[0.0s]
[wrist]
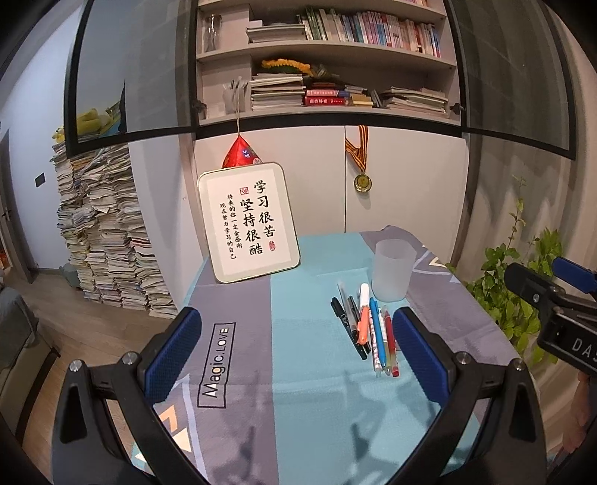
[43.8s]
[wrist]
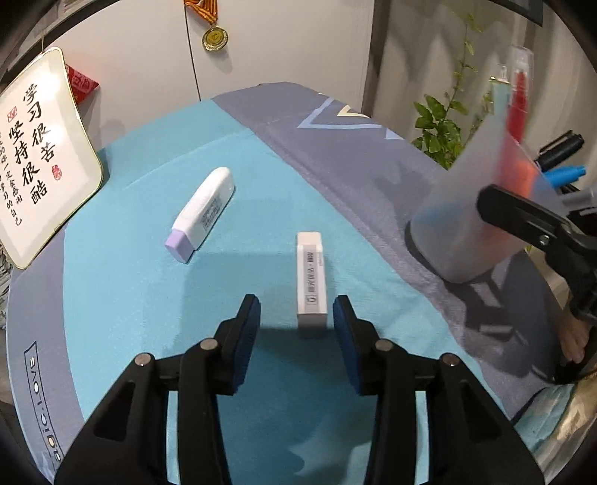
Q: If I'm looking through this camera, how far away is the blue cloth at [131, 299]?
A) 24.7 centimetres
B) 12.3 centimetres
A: B
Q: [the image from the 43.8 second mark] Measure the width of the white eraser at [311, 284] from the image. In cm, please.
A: 1.6 centimetres
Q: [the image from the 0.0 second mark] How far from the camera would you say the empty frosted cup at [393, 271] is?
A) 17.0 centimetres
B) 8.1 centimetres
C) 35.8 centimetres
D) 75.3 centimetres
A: C
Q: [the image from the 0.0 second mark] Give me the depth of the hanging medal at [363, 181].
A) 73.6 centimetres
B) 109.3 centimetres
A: A
